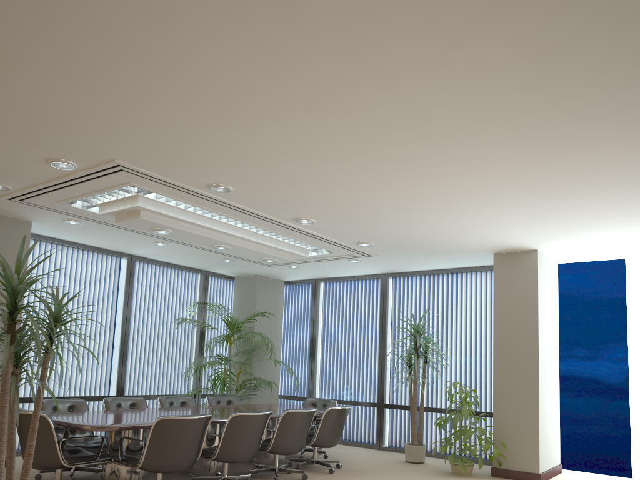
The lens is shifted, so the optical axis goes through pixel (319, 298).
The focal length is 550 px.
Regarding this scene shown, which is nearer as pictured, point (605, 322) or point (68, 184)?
point (68, 184)

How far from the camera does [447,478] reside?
711 centimetres

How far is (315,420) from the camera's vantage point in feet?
25.7

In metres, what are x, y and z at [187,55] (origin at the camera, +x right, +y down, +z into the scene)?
(-0.74, -1.35, 3.06)

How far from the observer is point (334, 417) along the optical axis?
280 inches

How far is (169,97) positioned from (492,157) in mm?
2445

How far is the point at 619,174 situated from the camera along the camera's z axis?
4558mm

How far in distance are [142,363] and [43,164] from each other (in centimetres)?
488

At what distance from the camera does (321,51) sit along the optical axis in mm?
2966

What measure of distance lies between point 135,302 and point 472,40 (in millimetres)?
7543

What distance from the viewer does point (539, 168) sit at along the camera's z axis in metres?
4.50

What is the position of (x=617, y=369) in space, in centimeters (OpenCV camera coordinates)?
(1642, 389, 3045)

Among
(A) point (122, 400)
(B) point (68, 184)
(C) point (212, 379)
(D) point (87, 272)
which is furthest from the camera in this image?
(C) point (212, 379)

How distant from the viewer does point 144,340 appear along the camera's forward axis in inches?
363

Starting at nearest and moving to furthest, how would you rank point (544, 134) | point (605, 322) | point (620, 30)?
point (620, 30) → point (544, 134) → point (605, 322)

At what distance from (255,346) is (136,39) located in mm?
7076

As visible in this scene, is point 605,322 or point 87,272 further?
point 605,322

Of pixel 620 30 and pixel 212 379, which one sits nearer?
pixel 620 30

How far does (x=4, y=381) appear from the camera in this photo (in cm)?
313

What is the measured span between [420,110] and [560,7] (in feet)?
3.78

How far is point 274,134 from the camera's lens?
4061mm

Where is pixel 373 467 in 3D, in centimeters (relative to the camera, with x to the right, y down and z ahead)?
(75, 236, 771)

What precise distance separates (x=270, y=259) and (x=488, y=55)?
5.18 m
